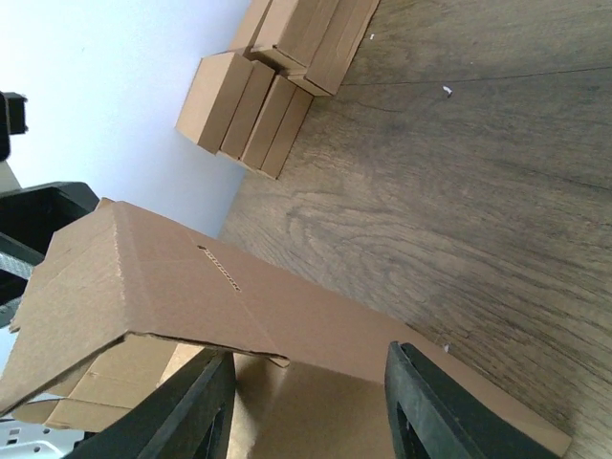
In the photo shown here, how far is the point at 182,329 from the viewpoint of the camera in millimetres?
79

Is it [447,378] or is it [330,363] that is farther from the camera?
[330,363]

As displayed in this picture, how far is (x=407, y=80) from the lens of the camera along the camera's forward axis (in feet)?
1.297

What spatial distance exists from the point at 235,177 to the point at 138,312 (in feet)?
2.258

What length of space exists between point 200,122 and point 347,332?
1.449ft

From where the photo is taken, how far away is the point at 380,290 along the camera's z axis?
33.8 centimetres

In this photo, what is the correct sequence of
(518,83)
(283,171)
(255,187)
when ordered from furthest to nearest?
(255,187), (283,171), (518,83)

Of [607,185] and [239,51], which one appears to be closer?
[607,185]

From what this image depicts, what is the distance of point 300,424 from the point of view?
0.093 meters

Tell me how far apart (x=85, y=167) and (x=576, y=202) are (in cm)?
67.1

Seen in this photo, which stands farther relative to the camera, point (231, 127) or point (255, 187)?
point (255, 187)

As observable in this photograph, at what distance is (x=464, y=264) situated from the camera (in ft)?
0.916

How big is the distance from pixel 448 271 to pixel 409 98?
19.4cm

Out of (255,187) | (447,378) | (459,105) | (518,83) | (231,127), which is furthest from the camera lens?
(255,187)

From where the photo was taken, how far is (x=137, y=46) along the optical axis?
60.3cm

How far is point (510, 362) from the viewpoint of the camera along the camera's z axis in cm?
23.3

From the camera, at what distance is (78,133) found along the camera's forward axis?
23.74 inches

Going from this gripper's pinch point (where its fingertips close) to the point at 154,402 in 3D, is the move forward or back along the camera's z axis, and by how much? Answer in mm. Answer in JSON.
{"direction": "back", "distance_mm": 32}

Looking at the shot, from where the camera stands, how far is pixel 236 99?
503 mm

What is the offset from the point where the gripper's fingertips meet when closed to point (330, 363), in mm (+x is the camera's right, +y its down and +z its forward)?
(6, 2, 6)

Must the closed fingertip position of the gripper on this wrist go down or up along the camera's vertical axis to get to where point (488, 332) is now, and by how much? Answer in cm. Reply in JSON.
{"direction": "down", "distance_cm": 3.5}

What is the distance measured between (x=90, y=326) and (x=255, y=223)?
0.508 metres

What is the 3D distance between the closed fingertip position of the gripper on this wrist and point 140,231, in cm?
8.3

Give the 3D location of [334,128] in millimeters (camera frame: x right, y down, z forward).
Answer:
(39, -130, 482)

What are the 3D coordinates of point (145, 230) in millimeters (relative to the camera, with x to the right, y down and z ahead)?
(-61, 1, 144)

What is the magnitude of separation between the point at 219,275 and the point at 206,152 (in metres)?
0.614

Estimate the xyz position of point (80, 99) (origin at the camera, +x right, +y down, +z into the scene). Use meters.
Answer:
(-0.357, -0.207, 0.590)
